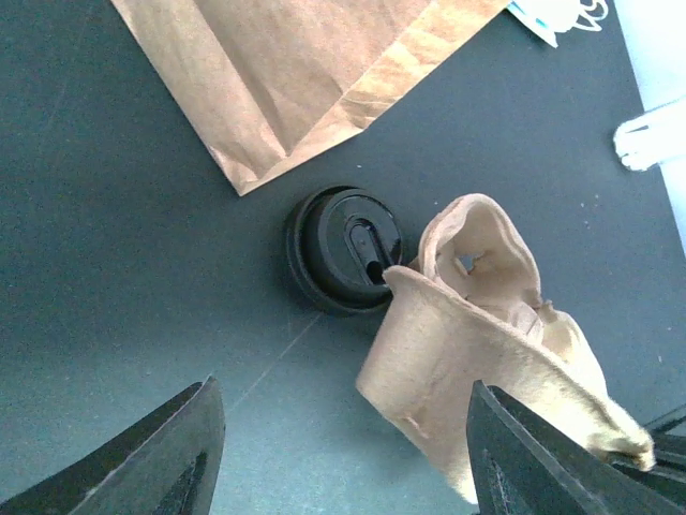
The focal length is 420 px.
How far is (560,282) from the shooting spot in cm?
42.7

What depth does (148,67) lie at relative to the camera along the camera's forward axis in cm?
24.7

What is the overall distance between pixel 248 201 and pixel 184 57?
8.6 centimetres

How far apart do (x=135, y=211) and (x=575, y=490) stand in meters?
0.232

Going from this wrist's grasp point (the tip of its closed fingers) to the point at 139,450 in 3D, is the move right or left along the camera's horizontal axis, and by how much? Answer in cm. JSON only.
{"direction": "left", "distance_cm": 3.1}

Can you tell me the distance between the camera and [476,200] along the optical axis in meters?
0.305

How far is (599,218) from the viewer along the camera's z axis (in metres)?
0.500

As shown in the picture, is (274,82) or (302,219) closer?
(274,82)

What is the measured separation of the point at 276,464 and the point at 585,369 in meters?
0.254

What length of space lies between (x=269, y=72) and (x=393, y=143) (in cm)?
17.1

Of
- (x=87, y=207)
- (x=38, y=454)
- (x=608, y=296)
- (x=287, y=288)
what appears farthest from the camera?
(x=608, y=296)

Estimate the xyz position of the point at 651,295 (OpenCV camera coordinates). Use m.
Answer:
(0.392, 0.044, 0.530)

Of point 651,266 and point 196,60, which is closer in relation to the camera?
point 196,60

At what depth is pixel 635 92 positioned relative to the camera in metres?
0.642

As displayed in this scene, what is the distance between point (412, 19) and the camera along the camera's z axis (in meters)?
0.148

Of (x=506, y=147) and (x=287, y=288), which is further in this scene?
(x=506, y=147)

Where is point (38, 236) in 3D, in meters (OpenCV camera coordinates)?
(-0.148, -0.012, 0.201)

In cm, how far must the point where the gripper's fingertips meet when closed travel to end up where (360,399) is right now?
19.0

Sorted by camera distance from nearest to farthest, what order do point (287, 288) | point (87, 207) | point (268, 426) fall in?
point (87, 207)
point (268, 426)
point (287, 288)

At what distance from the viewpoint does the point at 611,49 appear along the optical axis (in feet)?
2.061

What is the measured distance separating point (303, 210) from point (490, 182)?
0.218m

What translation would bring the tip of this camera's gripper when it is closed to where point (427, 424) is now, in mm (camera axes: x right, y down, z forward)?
(32, 31, 69)

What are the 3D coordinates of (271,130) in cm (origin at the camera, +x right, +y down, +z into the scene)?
(-3.7, -6.7, 21.6)

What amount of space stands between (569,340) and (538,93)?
0.302 metres

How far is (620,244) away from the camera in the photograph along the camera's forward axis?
1.684ft

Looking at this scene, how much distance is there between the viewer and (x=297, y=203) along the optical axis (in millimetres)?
281

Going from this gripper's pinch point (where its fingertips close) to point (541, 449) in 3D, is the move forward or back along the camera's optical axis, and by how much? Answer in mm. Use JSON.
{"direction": "back", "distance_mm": 33}
